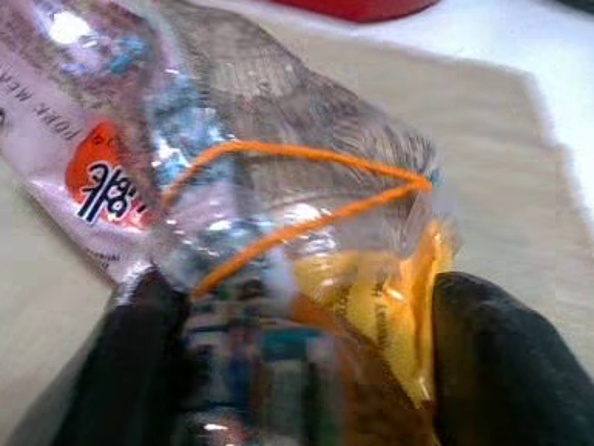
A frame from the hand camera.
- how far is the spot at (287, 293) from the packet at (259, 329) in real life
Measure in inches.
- It's about 0.3 in.
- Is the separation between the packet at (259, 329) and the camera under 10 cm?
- Yes
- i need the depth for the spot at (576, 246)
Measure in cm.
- That's 18.6 cm.
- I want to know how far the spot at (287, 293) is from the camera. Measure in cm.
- I'd estimate 8.3 cm.
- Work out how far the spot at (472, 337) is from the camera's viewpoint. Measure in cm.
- 7.8 cm from the camera.
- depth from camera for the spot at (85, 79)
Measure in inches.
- It's 4.5 in away.
